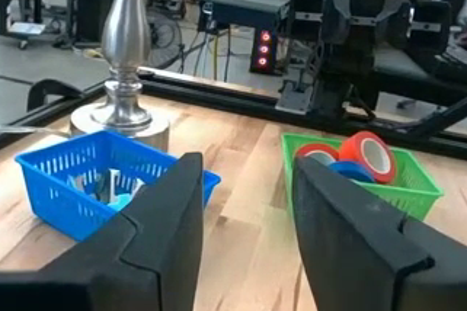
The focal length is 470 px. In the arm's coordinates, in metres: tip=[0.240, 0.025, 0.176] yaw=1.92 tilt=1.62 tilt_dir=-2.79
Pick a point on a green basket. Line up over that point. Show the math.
Green basket: pixel (413, 192)
Spot straight below the gripper: below the image
Error right in the image ≈ 0.203 m
Error up in the image ≈ 0.297 m
Image right, in the arm's axes = (cos(yaw), sin(yaw)) = (cos(1.92), sin(1.92)) = (-0.342, 0.940)
Image up, in the arm's axes = (-sin(yaw), cos(yaw)) = (-0.940, -0.342)
Move = error right * image right + error up * image up = 0.203 * (-0.342, 0.940) + 0.297 * (-0.940, -0.342) = (-0.349, 0.089) m
New position = tip + move = (0.240, 0.025) + (-0.349, 0.089) = (-0.109, 0.114) m
Length of the move = sqrt((-0.349)^2 + 0.089^2) = 0.360 m
Lined up already (within 0.02 m)? 0.360 >= 0.02, so no
